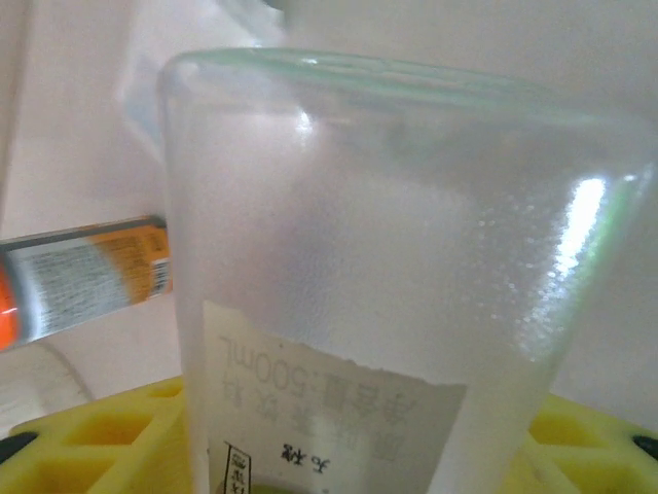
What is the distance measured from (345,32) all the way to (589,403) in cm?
16.0

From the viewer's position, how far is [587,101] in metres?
0.117

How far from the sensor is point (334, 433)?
5.2cm

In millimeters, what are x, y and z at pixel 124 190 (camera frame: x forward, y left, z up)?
(272, 137, 38)

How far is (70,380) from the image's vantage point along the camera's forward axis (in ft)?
1.276

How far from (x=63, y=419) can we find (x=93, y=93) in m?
0.268

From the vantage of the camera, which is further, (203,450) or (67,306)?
(67,306)

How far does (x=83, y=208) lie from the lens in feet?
1.027

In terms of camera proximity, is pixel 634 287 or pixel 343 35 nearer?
pixel 634 287

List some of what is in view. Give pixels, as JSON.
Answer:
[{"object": "clear bottle", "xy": [411, 257]}]

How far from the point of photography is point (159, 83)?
20.7cm

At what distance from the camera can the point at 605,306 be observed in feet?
0.414

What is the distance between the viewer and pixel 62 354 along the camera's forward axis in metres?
0.408

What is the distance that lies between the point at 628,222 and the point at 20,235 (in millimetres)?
495

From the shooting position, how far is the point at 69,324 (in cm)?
20.6

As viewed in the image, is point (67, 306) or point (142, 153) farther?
point (142, 153)

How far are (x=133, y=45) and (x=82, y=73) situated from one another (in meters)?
0.071

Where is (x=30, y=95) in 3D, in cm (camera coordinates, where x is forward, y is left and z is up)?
(32.6, 24.2, 12.4)
